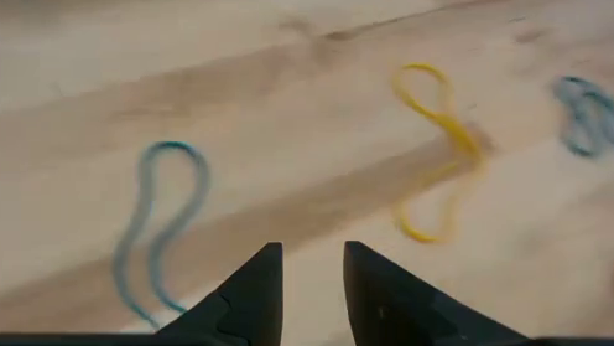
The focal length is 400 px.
Point (599,138): more than 0.1 m from the lens or not? (yes/no) -> Yes.
Calculate the distance from point (500,40) to point (175,129). -> Just about 0.27 m.
What's the distance to point (394,298) from the camera position? -> 0.07 m or so.
What depth would a depth sensor at the camera report for point (303,30)? -> The camera is 0.28 m from point (303,30).
Depth check: which is nearer the camera, point (161,29) or point (175,129)? -> Point (175,129) is nearer.
Report the depth value at point (500,40). -> Point (500,40) sits about 0.33 m away.
Estimate depth: point (567,143). -> It's roughly 0.29 m from the lens.
